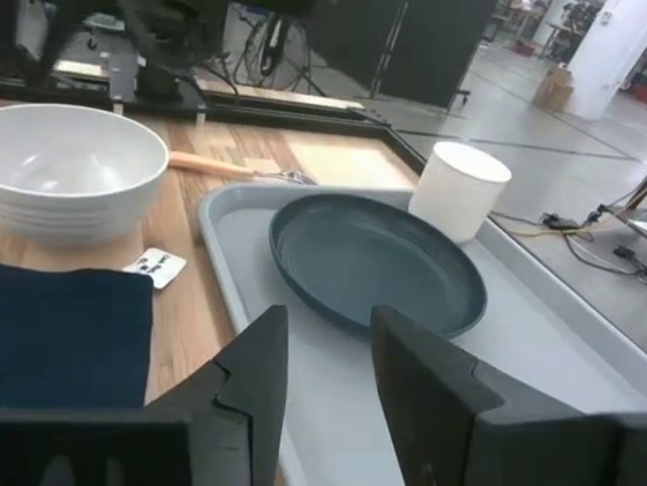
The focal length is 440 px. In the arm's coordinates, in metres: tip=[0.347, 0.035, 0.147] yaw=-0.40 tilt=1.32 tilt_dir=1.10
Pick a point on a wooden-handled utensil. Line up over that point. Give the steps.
Wooden-handled utensil: at (225, 169)
Going straight down, the gripper lands: below the picture
Error right in the picture ≈ -0.041 m
Error up in the picture ≈ 0.379 m
Picture right, in the arm's axes = (cos(yaw), sin(yaw)) = (cos(-0.40), sin(-0.40)) = (0.921, -0.389)
Picture up, in the arm's axes = (-sin(yaw), cos(yaw)) = (0.389, 0.921)
Move = error right × picture right + error up × picture up = -0.041 × (0.921, -0.389) + 0.379 × (0.389, 0.921) = (0.110, 0.365) m
New position = tip + move = (0.347, 0.035) + (0.110, 0.365) = (0.457, 0.400) m
Distance to move = √(0.110² + 0.365²) = 0.381 m
Lined up already (within 0.02 m)? 0.381 ≥ 0.02, so no
